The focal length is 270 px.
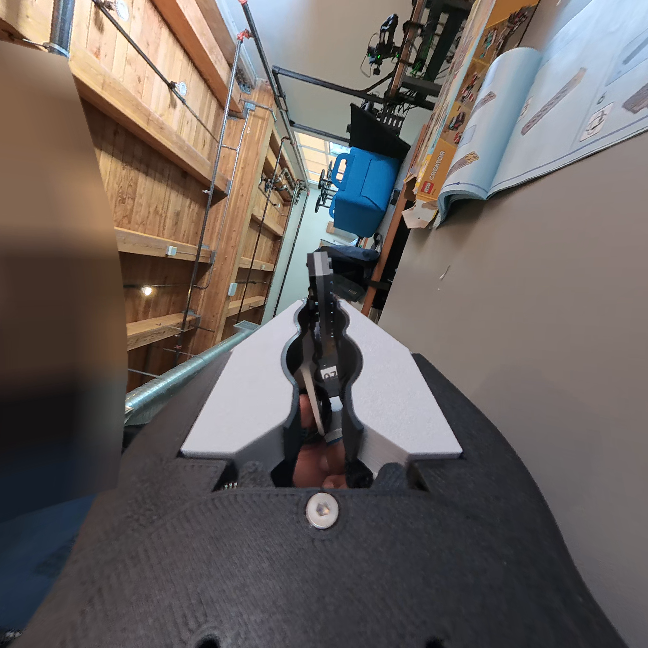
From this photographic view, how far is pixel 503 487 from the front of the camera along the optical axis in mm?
59

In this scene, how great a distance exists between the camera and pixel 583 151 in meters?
0.17

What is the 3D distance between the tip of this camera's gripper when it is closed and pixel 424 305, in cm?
25.6

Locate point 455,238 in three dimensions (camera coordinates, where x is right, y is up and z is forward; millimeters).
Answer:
(161, 105, 332)

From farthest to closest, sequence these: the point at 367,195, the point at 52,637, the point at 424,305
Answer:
the point at 367,195 > the point at 424,305 > the point at 52,637

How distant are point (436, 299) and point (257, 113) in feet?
18.37

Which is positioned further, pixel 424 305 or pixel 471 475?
pixel 424 305

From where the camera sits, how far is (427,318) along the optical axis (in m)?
0.34

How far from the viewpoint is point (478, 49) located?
0.33 meters

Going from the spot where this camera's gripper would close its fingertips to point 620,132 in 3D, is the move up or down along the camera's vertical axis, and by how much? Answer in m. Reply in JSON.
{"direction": "up", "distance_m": 0.089}

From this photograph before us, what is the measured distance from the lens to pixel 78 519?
0.21m

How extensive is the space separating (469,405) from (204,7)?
503.0cm

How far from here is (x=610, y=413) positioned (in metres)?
0.11

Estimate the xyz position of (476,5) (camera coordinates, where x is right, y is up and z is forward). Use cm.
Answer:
(22.6, 47.3, 40.3)

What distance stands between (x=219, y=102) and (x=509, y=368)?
222.02 inches

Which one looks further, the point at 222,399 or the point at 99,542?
the point at 222,399

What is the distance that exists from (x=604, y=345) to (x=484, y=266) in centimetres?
13.9

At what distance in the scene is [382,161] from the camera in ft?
4.50

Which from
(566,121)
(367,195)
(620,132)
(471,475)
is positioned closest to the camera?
(471,475)

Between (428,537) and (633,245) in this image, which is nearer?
(428,537)

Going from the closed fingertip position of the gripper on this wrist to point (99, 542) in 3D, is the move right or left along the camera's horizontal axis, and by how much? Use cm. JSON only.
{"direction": "left", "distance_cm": 3.9}

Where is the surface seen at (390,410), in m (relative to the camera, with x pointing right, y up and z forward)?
(0.018, -0.024, 0.075)

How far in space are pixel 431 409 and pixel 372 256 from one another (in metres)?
1.05

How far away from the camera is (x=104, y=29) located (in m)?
2.36

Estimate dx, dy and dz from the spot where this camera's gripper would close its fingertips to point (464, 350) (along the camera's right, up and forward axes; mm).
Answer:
(122, -38, 81)

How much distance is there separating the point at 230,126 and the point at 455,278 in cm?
566.4

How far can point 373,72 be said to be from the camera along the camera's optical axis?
244.3 cm
